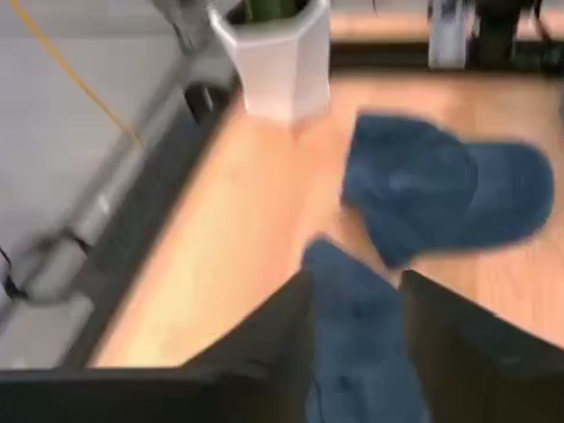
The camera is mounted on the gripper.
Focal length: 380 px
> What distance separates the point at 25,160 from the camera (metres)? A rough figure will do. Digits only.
2.23
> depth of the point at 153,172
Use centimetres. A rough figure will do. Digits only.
52
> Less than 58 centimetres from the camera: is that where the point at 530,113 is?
Yes.
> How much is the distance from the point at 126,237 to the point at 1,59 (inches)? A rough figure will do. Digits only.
138
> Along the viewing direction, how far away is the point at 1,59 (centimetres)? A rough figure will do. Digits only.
310
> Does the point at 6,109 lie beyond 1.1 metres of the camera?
Yes.
